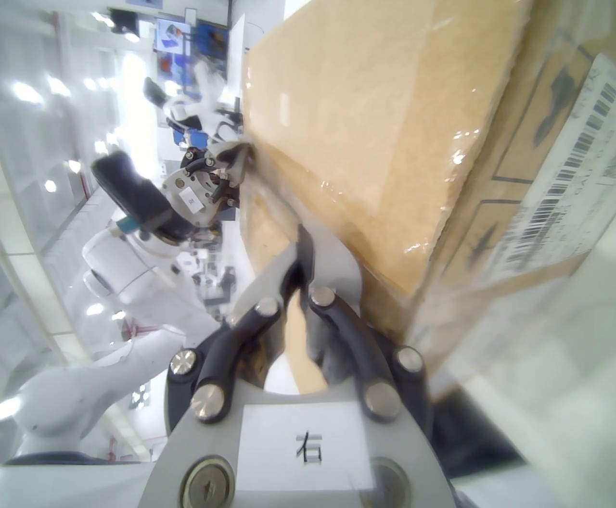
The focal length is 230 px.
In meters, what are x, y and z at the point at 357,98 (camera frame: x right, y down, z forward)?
(0.031, -0.082, 0.125)

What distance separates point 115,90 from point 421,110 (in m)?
6.840

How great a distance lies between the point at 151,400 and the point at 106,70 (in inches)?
275.79

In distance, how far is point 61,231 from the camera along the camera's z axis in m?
4.756

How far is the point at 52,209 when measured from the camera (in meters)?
4.535

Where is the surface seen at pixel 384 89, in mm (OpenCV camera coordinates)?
(40, -76, 109)

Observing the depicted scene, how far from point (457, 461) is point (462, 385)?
0.287 feet

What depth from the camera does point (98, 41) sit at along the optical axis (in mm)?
4109

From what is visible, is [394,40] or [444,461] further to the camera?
[444,461]

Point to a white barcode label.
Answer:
(554, 208)

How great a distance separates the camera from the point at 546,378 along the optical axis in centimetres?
15.0

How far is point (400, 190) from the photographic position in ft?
0.359

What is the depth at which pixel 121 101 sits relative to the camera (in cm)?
471.5

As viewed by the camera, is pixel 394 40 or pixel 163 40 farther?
pixel 163 40

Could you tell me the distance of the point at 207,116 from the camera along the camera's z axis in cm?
214.4

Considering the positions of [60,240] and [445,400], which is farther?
[60,240]

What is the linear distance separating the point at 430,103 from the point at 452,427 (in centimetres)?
29.7

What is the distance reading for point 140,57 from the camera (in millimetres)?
4458
